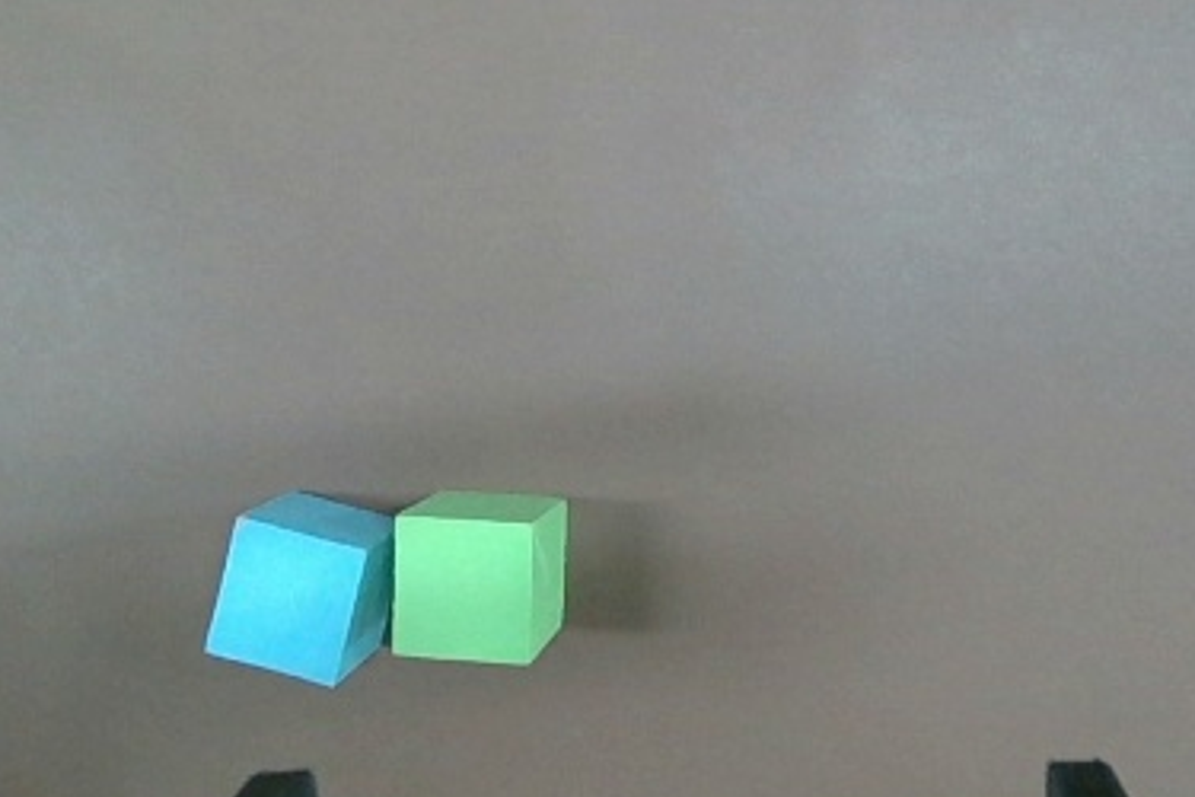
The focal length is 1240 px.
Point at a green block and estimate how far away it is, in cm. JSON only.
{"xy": [476, 553], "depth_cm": 51.4}
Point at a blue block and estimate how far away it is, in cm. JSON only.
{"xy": [304, 597], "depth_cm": 52.0}
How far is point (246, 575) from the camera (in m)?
0.52
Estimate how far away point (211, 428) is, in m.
0.58
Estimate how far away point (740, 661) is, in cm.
57.5
